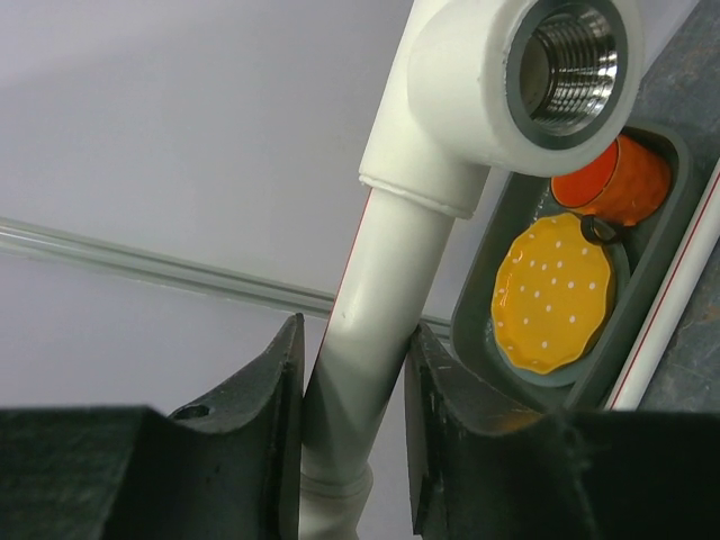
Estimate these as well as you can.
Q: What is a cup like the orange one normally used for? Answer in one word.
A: Drinking
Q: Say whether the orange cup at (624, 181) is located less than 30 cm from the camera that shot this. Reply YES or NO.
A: NO
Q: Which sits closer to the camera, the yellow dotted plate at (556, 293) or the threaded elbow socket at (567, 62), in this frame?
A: The threaded elbow socket sits closer.
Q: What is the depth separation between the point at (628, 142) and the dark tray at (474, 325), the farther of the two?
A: It's 22.3 cm farther away.
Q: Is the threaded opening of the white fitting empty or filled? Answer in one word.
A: Empty
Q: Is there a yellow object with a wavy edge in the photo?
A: Yes, there is a yellow object with a wavy edge.
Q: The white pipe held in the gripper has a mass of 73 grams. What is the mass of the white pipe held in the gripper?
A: 73 grams
